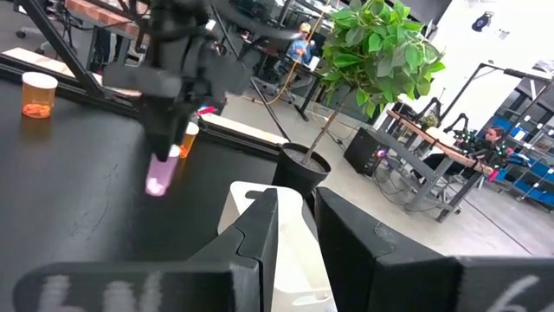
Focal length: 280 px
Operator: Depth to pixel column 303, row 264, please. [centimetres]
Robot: 45.3 centimetres
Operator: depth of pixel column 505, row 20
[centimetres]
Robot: 410.4 centimetres
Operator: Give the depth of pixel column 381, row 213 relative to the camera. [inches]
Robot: 104.0 inches
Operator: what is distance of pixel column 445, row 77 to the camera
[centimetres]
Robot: 416.0 centimetres
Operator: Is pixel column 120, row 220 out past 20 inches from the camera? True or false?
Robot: False
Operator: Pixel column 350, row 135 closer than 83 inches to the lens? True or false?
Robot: False
